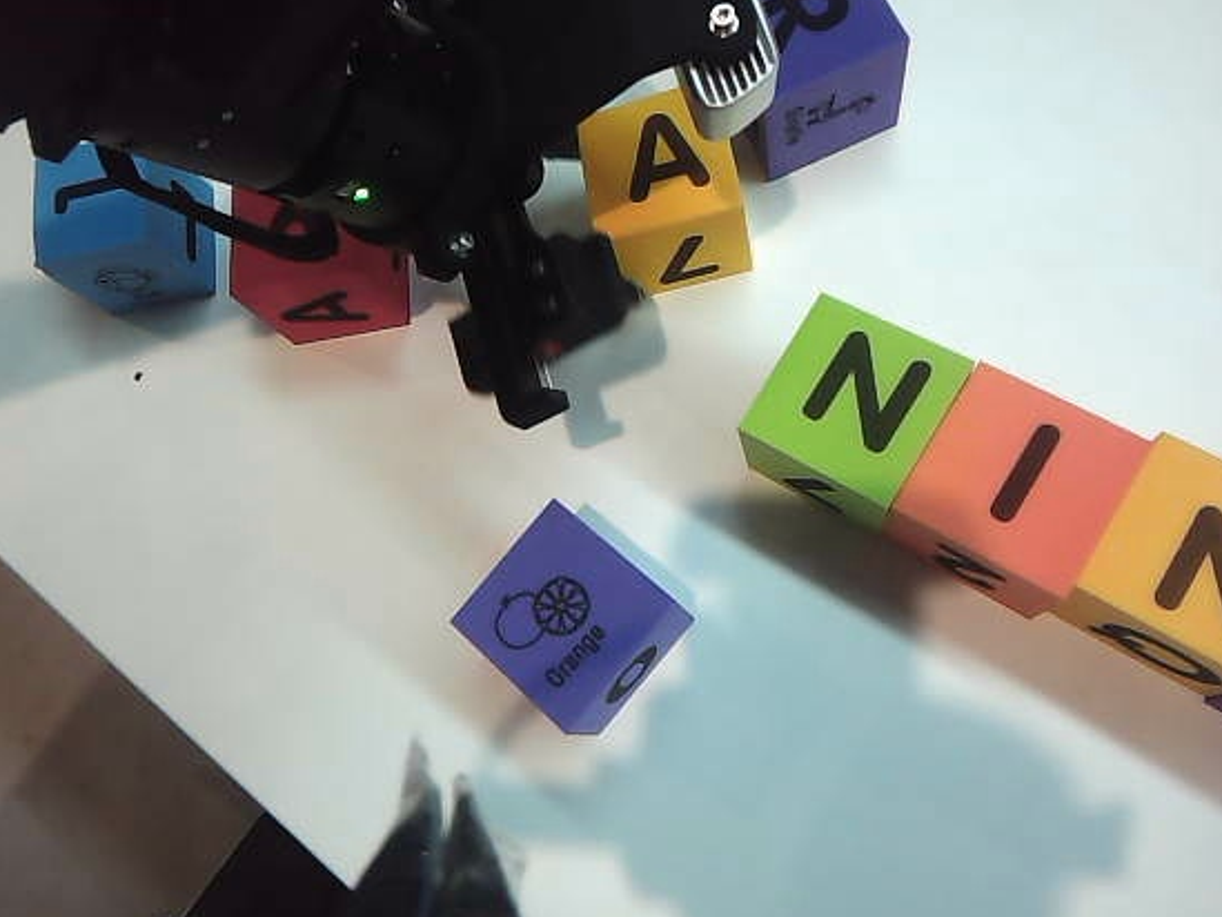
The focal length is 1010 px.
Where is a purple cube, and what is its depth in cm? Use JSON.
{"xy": [566, 617], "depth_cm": 31.7}
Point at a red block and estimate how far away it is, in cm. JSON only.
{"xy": [355, 292], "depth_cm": 38.7}
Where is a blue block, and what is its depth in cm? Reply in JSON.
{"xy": [112, 248], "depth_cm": 40.5}
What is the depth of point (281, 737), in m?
0.386
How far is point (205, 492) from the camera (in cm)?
42.3
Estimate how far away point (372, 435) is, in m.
0.410
